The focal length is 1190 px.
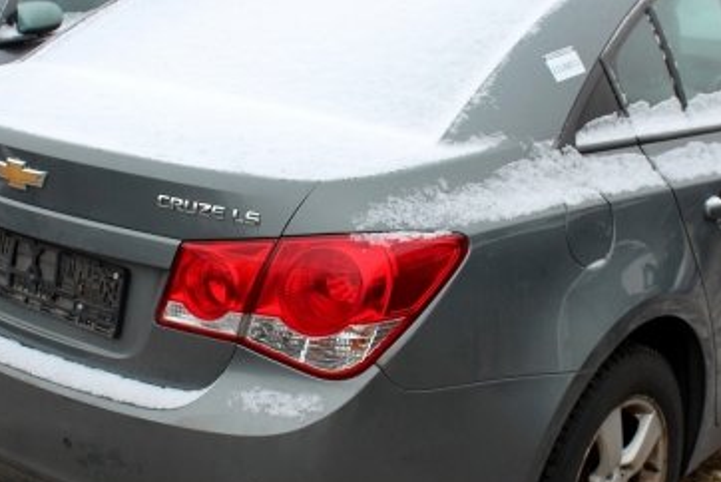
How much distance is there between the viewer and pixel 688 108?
288 cm

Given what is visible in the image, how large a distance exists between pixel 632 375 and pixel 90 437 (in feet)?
3.75

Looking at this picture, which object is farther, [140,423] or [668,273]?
[668,273]

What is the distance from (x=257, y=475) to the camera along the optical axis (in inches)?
81.6

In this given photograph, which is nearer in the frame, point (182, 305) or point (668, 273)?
point (182, 305)

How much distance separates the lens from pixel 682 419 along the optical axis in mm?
2841

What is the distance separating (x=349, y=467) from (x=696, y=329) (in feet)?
3.51

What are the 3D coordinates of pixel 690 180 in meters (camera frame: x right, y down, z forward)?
(0.76, -0.14, 2.71)

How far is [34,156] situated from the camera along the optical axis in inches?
92.3

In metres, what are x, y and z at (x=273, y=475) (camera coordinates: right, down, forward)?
(-0.15, 0.40, 2.07)

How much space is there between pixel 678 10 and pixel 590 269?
92 centimetres

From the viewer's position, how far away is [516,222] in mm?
2256

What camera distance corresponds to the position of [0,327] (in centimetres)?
244

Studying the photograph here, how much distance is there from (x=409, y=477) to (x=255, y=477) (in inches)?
10.8

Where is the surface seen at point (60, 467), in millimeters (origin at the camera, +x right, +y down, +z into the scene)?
(-567, 429, 2289)

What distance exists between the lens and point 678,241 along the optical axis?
2.64m

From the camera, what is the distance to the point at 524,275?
88.2 inches

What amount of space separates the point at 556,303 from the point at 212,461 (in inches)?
28.4

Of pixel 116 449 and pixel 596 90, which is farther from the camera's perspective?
pixel 596 90

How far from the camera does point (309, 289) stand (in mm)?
2074

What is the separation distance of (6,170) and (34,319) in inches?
11.7
